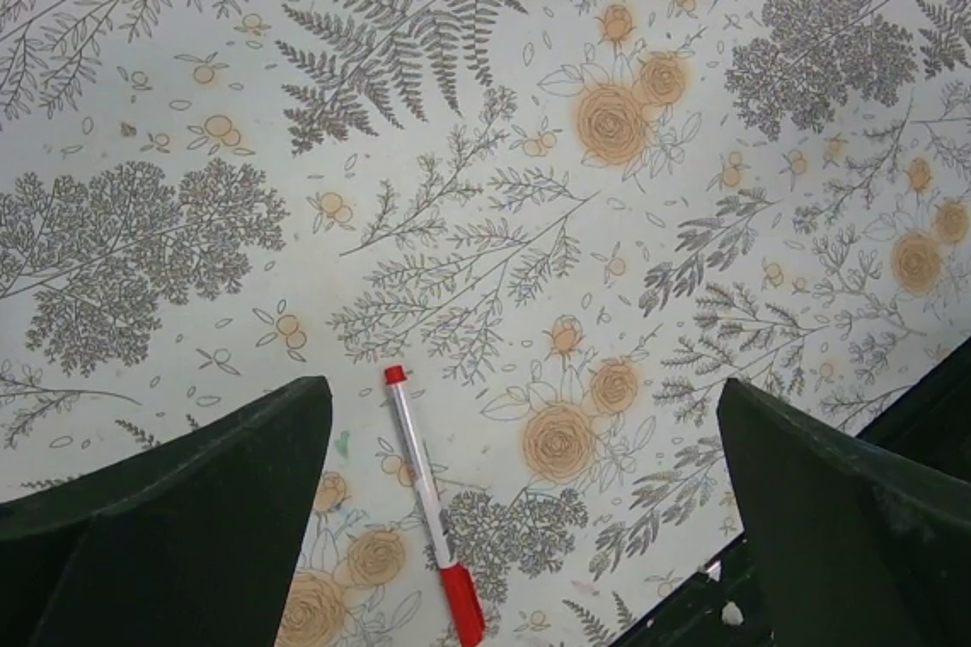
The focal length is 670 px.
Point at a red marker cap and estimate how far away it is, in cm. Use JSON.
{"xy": [460, 589], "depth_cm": 32.3}
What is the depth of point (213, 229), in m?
0.302
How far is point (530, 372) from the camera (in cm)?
34.5
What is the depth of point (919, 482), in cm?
9.0
